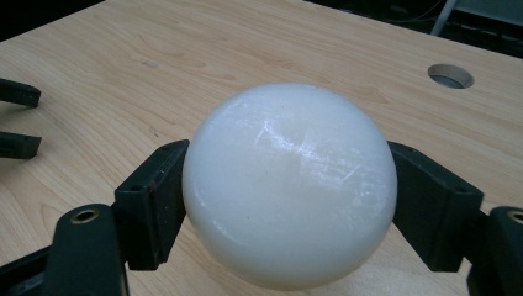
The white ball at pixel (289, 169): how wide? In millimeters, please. about 63 mm
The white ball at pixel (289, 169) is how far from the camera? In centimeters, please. about 7.4 cm
